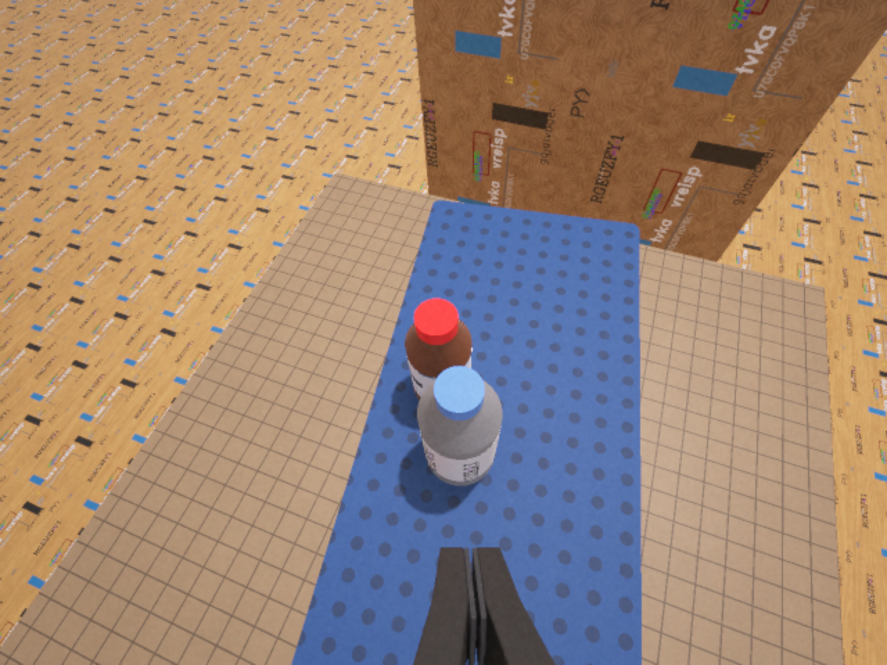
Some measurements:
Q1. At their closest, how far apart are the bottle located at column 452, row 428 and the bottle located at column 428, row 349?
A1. 0.8 cm

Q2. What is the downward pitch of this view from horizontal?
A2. 59 degrees

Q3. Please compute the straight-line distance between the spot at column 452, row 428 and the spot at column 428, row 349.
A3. 6.4 cm

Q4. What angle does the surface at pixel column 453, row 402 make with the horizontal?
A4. 1 degree

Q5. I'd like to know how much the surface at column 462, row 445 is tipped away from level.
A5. 58 degrees

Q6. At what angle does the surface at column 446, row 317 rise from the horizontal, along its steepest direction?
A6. 0 degrees

